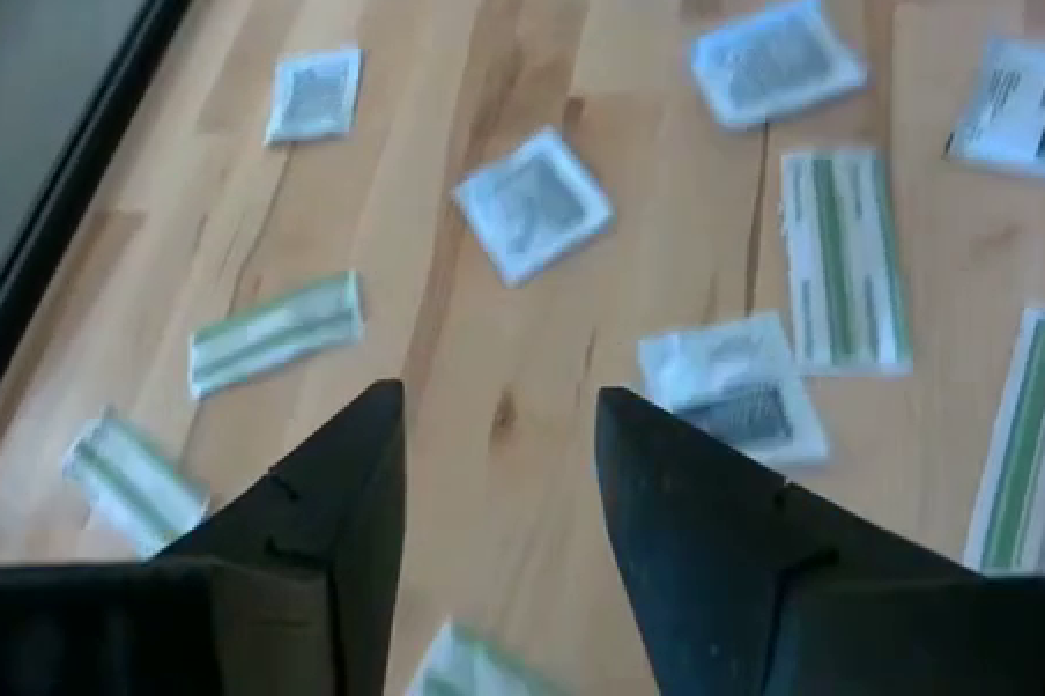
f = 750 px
Question: After rotating the frame by 180°, which direction from the green strip at <1029, 415>, left or right, would you look to find the white packet at <773, 63>? Format: JSON
Answer: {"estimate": "right"}

Question: Numbering the items starting from the image's left edge, which gets number 1, the green strip at <1029, 415> or the white packet at <773, 63>? Format: JSON
Answer: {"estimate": "the white packet"}

